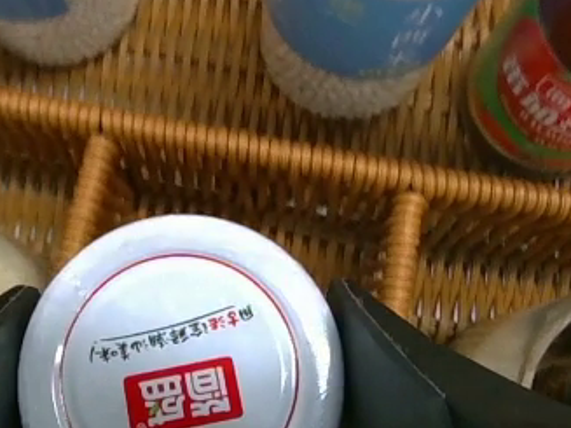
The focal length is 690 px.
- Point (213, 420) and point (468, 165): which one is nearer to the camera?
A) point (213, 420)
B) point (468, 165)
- A
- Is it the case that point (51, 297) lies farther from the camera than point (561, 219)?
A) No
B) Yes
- A
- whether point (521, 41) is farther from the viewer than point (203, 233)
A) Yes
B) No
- A
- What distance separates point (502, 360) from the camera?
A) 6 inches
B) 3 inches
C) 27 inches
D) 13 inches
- A
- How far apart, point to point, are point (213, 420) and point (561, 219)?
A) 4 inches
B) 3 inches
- A
